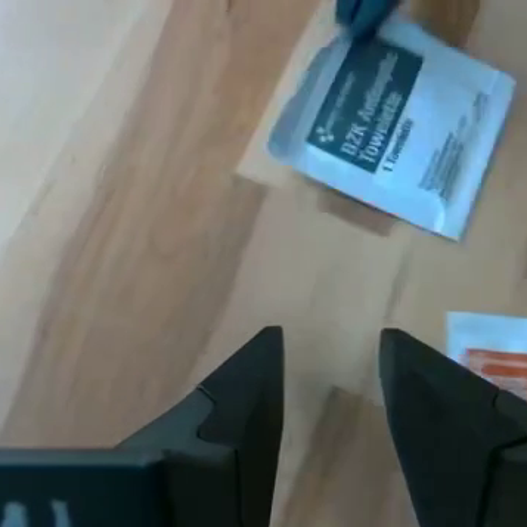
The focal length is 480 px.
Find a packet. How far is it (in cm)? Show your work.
Pixel: (388, 126)
Endpoints: (306, 72), (487, 162)
Apparent size = √((487 - 306)² + (162 - 72)²) = 202 px
Actual size ≈ 5.4 cm
Distance = focal length × actual size / apparent size = 480 × 5.4 / 202 = 12.8 cm
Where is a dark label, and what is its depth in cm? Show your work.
Pixel: (372, 86)
Endpoints: (330, 85), (399, 116)
Apparent size = √((399 - 330)² + (116 - 85)²) = 76 px
Actual size ≈ 2.0 cm
Distance = focal length × actual size / apparent size = 480 × 2.0 / 76 = 12.6 cm
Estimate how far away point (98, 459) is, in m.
0.034
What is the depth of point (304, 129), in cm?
12.7
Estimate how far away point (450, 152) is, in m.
0.126
